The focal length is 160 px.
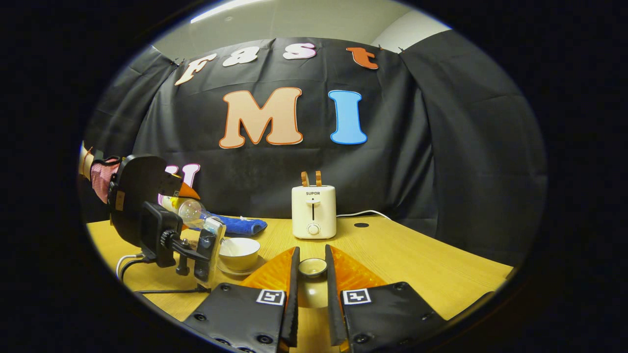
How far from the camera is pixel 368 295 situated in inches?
2.34

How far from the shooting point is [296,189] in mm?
482

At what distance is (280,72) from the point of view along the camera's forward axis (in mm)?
652

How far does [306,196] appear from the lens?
46.8cm

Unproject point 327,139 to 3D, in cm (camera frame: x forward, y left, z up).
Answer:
(72.3, -5.9, 22.0)

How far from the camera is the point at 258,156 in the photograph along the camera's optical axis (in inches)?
27.31

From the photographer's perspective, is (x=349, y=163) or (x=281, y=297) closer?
(x=281, y=297)

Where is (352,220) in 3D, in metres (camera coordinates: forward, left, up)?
(0.684, -0.171, -0.209)

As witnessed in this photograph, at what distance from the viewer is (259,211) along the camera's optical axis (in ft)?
2.435

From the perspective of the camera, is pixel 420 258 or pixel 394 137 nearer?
pixel 420 258

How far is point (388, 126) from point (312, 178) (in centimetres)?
50.9

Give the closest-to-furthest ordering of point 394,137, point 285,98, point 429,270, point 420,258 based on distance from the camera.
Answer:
1. point 429,270
2. point 420,258
3. point 285,98
4. point 394,137

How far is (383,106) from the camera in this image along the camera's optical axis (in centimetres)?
71.7

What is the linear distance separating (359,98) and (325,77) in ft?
0.746

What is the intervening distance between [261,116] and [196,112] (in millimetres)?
440

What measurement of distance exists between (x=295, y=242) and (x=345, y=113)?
683mm

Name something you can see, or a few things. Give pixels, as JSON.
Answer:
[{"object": "teacup lid", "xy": [312, 266]}]

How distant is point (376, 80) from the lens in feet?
2.327
